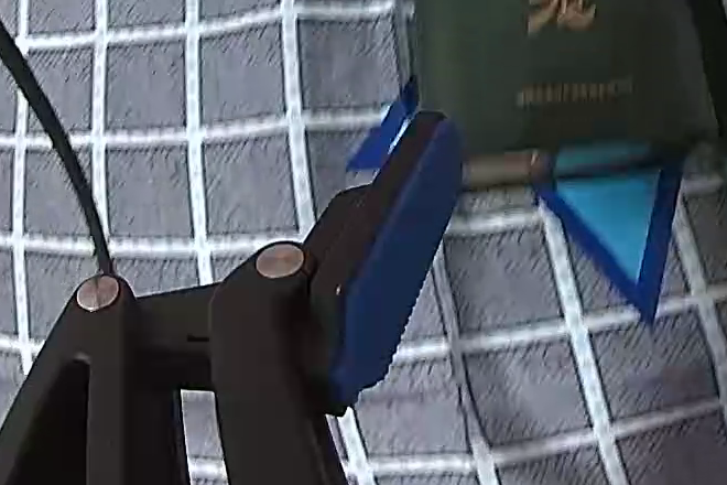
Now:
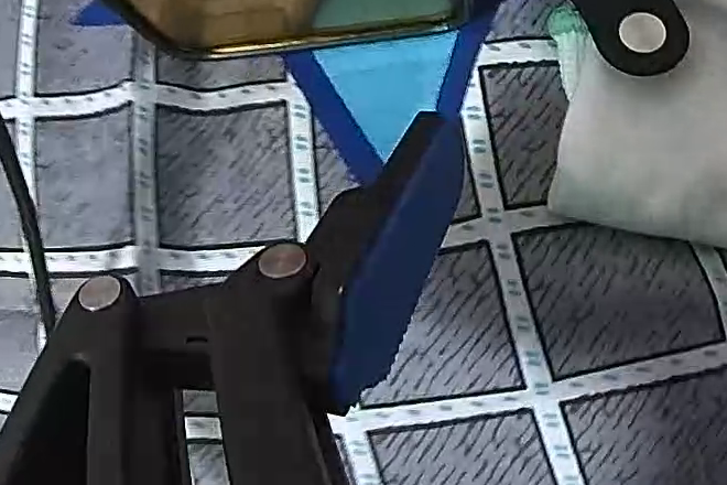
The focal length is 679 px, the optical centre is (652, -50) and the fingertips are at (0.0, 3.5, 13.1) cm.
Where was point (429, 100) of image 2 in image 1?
[645, 219]
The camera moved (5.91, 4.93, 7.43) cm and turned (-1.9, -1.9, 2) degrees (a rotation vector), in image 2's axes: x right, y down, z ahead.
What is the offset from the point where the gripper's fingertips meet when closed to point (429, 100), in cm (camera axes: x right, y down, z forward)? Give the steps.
In image 1: (645, 219)
Lens distortion: noticeable, but triangulation still works here
With the camera's turn undone = (645, 219) rotated by (1.9, 1.9, -2) degrees = (676, 193)
Shift in x = 676 - 429 = 247 px
Pixels from centre = 676 - 652 = 24 px
Depth = (focal length · move right - pixels from centre · move ahead) / shift = (679 · 5.91 - 24 · 7.43) / 247 = (4012.89 - 178.32) / 247 = 3834.57 / 247 = 15.5 cm
Right of the camera ≈ -5.4 cm
Down from the camera ≈ 3.6 cm
From the fingertips = (right, down, depth) - fingertips = (-5.4, 3.6, 15.5) - (0.0, 3.5, 13.1) = (-5.4, 0.1, 2.4) cm
If I closed now, would that point be between the fingertips? no
